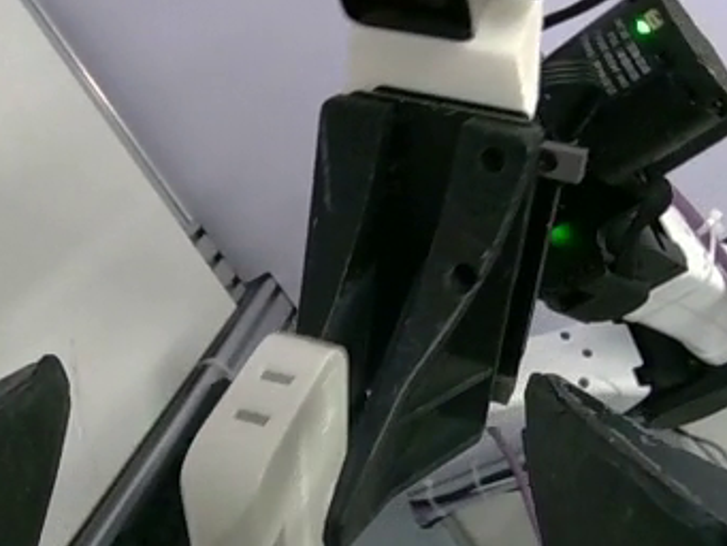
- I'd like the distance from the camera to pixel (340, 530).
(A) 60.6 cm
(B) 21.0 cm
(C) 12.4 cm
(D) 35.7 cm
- (B) 21.0 cm
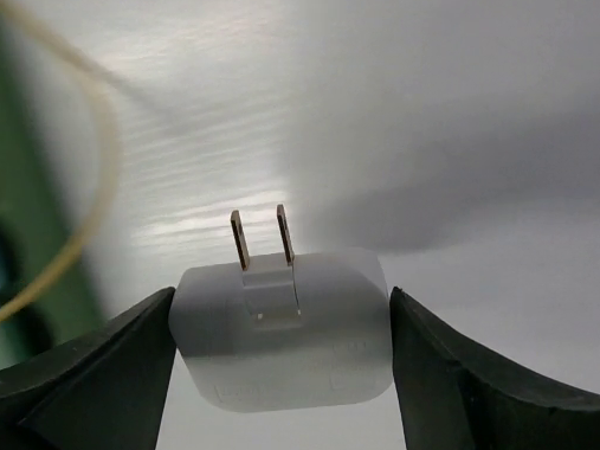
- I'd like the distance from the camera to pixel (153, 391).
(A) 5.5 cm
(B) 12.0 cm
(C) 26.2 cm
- (B) 12.0 cm
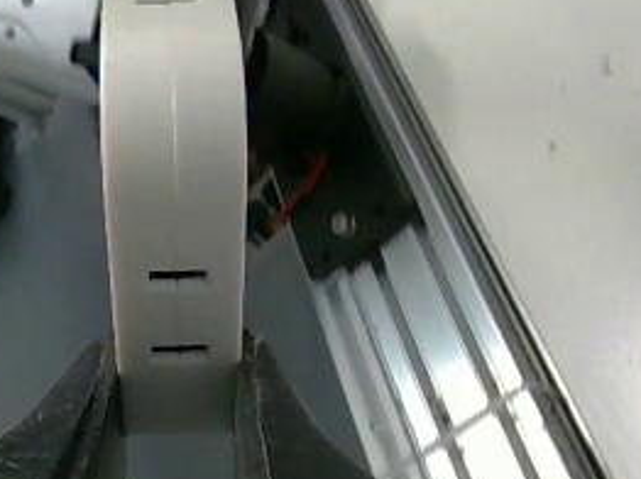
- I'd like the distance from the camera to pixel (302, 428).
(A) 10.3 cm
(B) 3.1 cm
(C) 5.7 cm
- (A) 10.3 cm
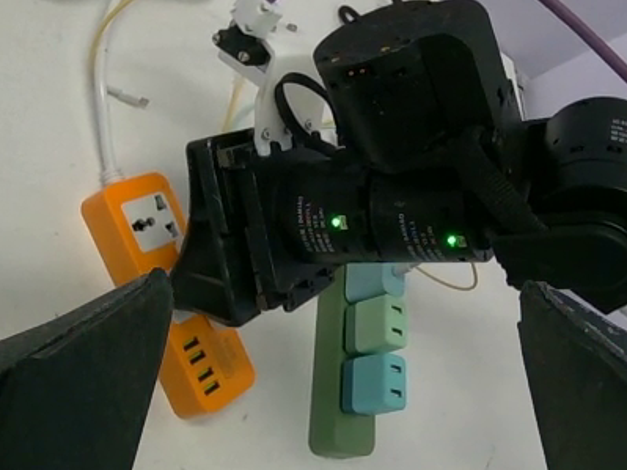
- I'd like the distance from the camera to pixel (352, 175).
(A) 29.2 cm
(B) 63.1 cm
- (A) 29.2 cm
